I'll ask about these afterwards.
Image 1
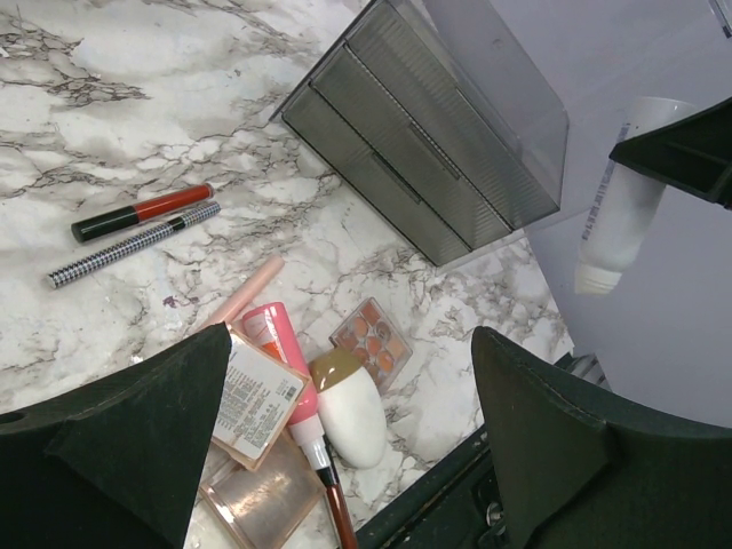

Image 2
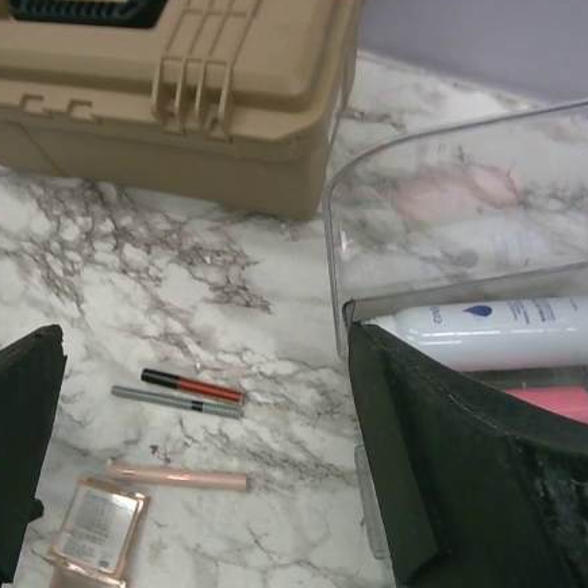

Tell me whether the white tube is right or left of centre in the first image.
right
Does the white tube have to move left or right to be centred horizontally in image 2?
left
